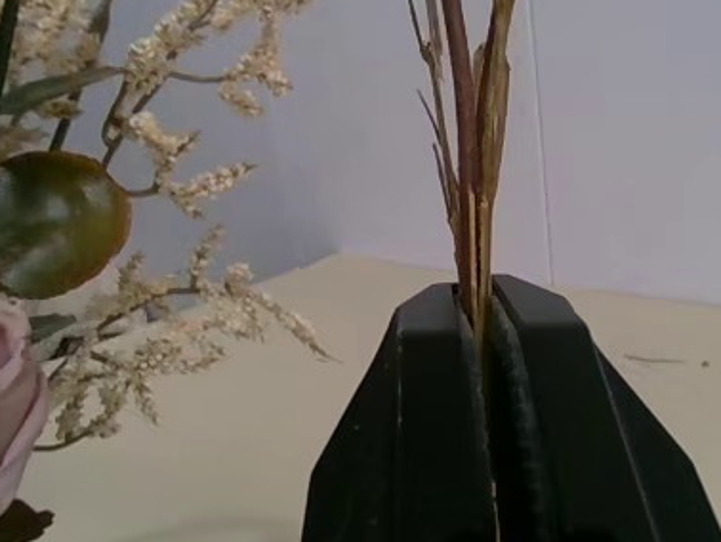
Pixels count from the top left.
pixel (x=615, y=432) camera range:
0.065 meters.
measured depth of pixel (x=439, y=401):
0.069 meters.
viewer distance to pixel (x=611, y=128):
0.648 meters.
